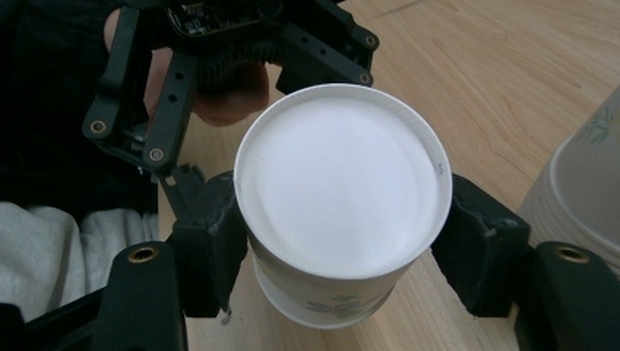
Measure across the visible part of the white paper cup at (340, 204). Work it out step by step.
Real span ~ 5.6 cm
Endpoints: (249, 130), (410, 262)
Span in pixels = sqrt((410 - 249)**2 + (262 - 130)**2) = 208 px
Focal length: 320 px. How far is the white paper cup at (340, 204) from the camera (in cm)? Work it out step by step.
Depth = focal length * real span / span in pixels = 320 * 5.6 / 208 = 8.6 cm
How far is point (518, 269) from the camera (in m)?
0.071
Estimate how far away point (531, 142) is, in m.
0.264
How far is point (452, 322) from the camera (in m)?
0.203
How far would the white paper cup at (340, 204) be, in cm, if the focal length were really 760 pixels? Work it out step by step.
Depth = focal length * real span / span in pixels = 760 * 5.6 / 208 = 20.5 cm
